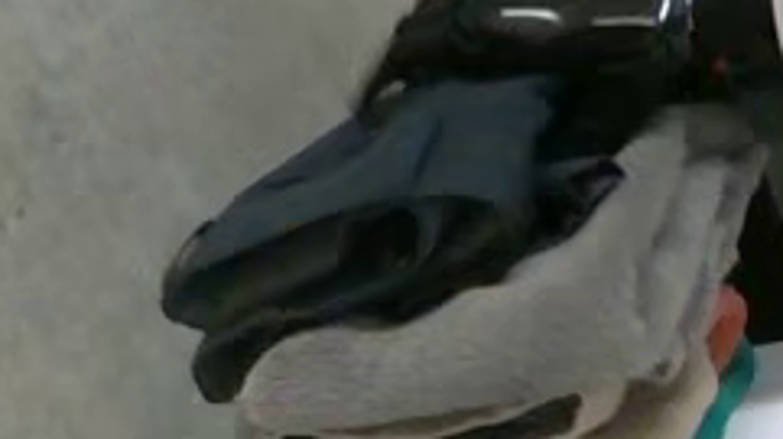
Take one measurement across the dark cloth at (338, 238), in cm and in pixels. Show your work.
Physical size ~ 19.8 cm
Edge pixels: (173, 318), (569, 129)
Size in pixels = sqrt((569 - 173)**2 + (318 - 129)**2) = 439 px
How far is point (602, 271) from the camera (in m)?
0.481
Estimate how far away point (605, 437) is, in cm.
50.6
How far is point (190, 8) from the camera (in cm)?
116.3
